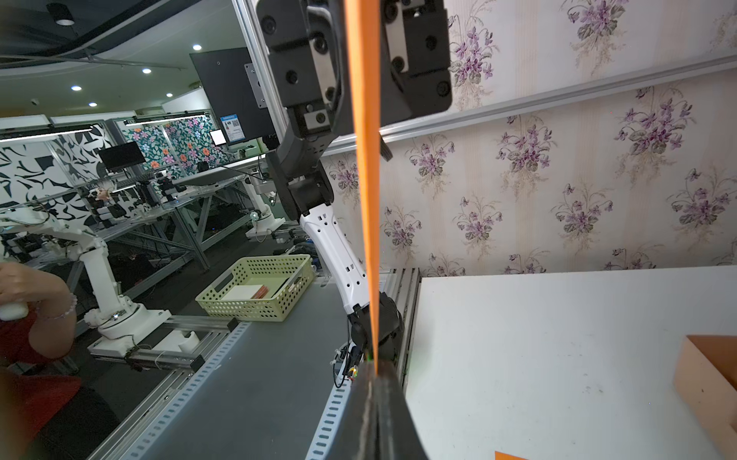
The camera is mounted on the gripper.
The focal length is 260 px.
Depth of the surface at (651, 321) from the viewer, in centimeters? 48.0
Depth of the surface at (399, 254) from the viewer, in centimeters? 80.9
Depth of the surface at (533, 62) from the viewer, in centimeters? 53.3
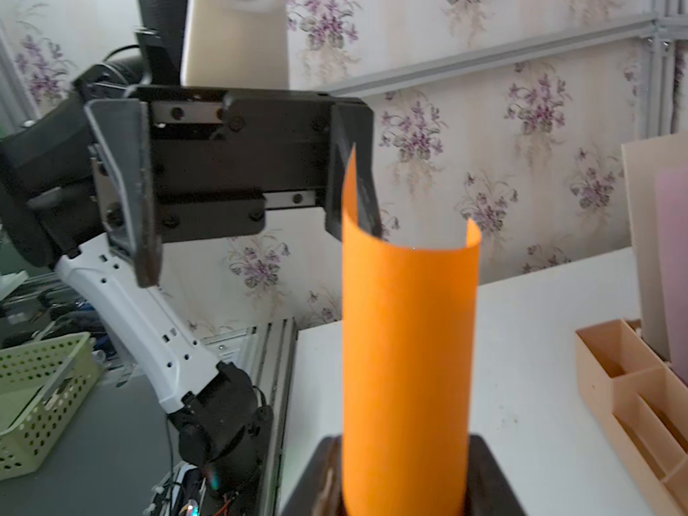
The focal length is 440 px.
Depth of the surface at (288, 203) from the viewer, in centimeters? 23.8
Depth of the surface at (89, 423) from the viewer, in centimeters? 78.1
Depth of the surface at (327, 304) from the viewer, in centimeters? 89.9
